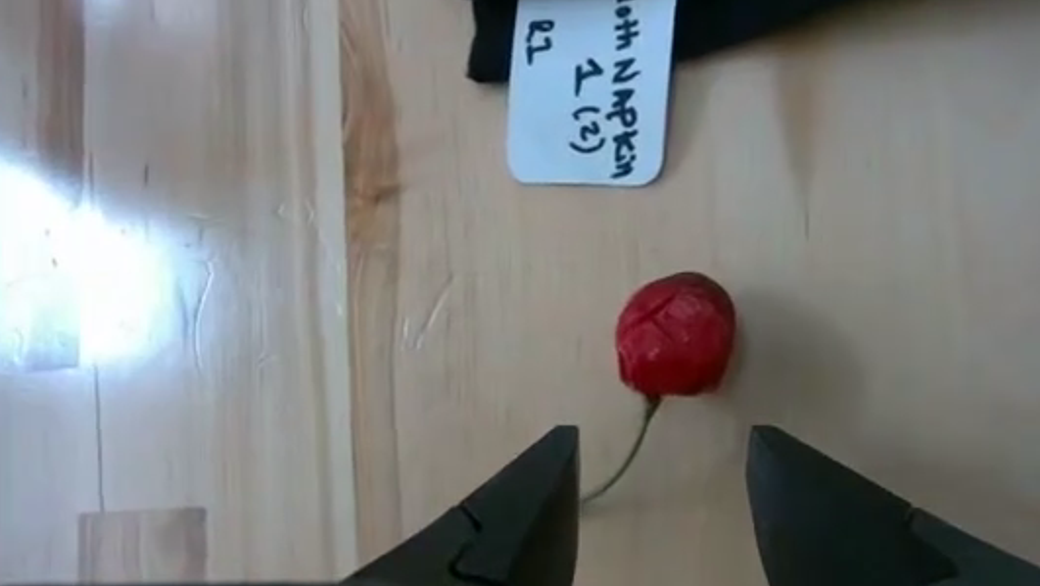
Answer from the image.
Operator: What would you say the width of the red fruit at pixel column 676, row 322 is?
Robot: Approx. 21mm
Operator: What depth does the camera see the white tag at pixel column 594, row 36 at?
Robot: Approx. 135mm
